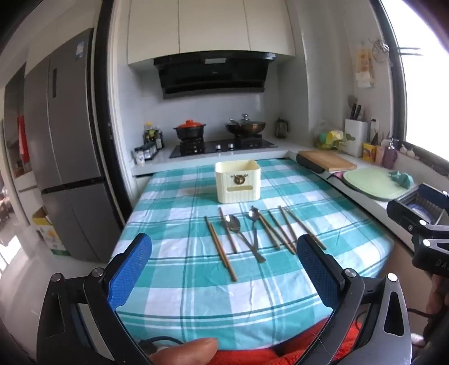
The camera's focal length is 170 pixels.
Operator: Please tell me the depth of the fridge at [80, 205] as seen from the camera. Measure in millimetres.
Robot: The fridge at [80, 205] sits about 957mm away.
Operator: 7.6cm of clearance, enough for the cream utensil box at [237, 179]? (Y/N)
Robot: N.
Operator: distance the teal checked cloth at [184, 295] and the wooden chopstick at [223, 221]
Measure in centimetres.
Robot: They're about 28.5cm apart.
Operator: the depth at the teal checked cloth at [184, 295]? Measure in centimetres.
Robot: Close to 30.8cm.
